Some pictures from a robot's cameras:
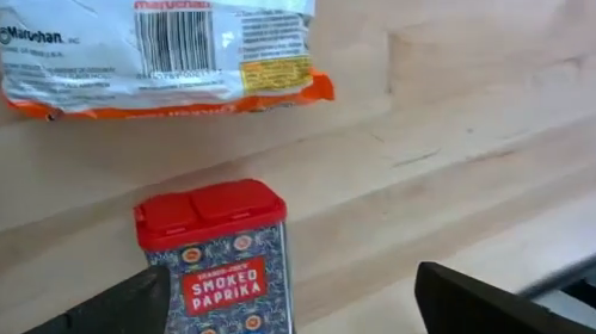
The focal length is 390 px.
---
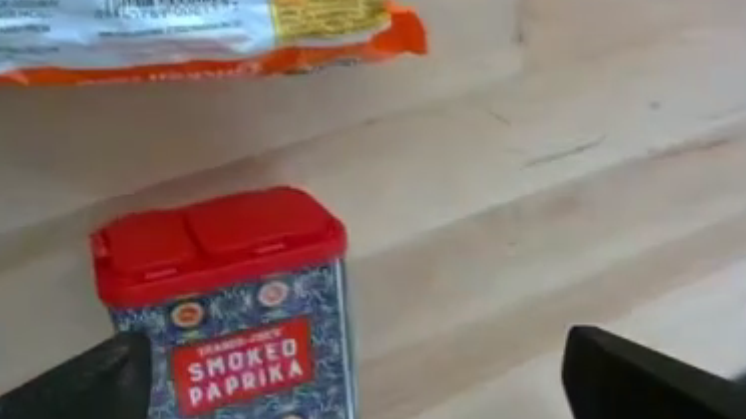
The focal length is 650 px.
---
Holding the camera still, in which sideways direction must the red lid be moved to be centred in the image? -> right
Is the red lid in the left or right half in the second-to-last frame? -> left
